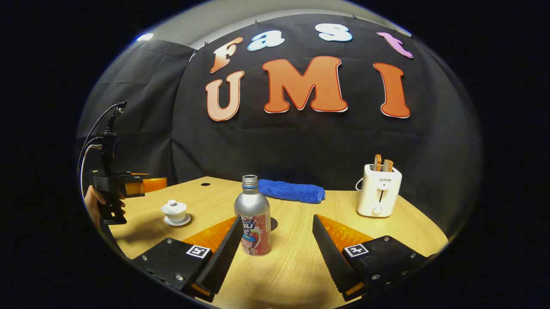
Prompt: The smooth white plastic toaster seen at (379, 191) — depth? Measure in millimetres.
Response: approx. 271 mm

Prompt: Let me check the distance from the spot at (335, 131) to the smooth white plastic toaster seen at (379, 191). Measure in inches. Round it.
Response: approx. 12 in

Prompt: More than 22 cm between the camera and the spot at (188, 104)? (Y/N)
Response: Y

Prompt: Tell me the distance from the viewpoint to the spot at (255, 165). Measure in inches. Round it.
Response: approx. 24 in

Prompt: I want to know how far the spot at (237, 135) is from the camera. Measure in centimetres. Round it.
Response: approx. 58 cm

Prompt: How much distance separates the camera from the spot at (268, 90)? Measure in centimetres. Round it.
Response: approx. 46 cm

